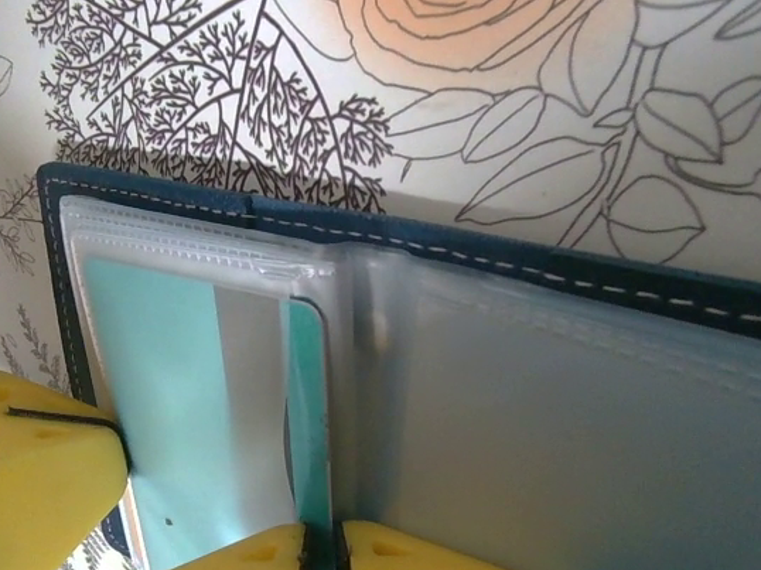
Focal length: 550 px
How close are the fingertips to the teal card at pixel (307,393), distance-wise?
30 millimetres away.
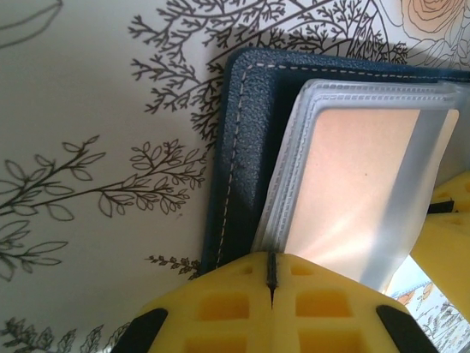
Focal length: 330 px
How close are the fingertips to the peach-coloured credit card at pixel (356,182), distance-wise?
35 millimetres away.
